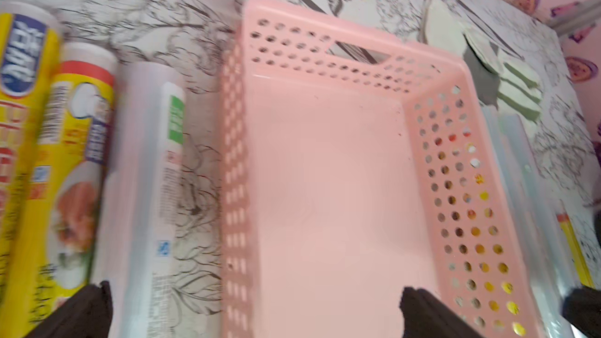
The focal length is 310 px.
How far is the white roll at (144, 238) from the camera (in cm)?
18.4
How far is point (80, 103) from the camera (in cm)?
20.2
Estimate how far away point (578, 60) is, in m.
0.66
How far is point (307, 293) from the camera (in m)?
0.26
